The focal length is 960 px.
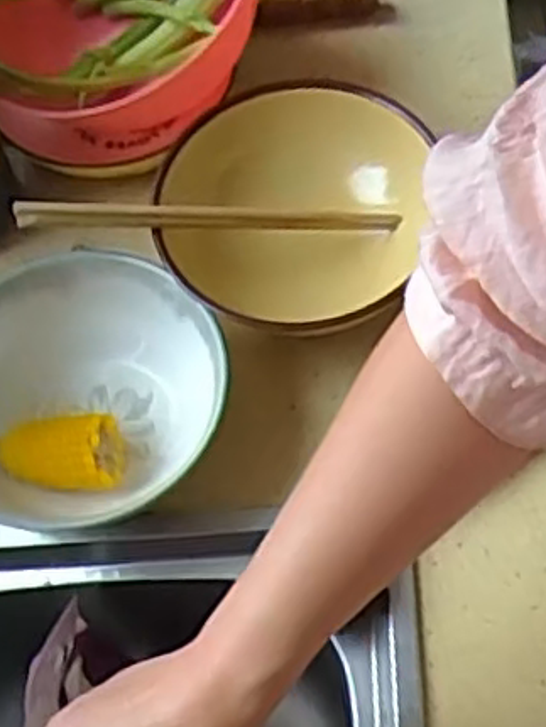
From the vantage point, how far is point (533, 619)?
0.525m

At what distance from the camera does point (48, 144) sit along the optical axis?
66.2cm

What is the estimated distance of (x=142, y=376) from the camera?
0.594 metres

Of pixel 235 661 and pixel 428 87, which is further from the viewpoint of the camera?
pixel 428 87

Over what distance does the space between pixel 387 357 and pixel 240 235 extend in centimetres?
23.9

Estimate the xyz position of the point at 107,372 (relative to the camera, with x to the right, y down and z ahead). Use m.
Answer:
(-0.100, 0.007, 0.608)

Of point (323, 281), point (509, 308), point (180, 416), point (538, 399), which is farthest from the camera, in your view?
point (323, 281)

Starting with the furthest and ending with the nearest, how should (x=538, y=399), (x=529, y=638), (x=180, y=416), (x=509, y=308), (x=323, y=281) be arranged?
1. (x=323, y=281)
2. (x=180, y=416)
3. (x=529, y=638)
4. (x=538, y=399)
5. (x=509, y=308)

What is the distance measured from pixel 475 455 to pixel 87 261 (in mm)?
299

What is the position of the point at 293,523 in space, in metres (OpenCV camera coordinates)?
(0.008, 0.064, 0.380)

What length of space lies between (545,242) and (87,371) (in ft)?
1.229

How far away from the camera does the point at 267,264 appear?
0.617 m

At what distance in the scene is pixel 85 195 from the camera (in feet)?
2.246

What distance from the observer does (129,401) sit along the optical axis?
0.598 m

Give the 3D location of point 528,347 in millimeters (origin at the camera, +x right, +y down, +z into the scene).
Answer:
(88, -6, 328)

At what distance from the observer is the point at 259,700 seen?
1.204 ft

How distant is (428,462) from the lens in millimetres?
361

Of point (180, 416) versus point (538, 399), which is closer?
point (538, 399)

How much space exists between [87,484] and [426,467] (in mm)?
259

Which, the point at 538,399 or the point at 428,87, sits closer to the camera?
the point at 538,399

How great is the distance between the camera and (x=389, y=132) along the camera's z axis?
1.995 feet

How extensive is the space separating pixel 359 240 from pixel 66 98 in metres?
0.195

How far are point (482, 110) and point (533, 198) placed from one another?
0.395m
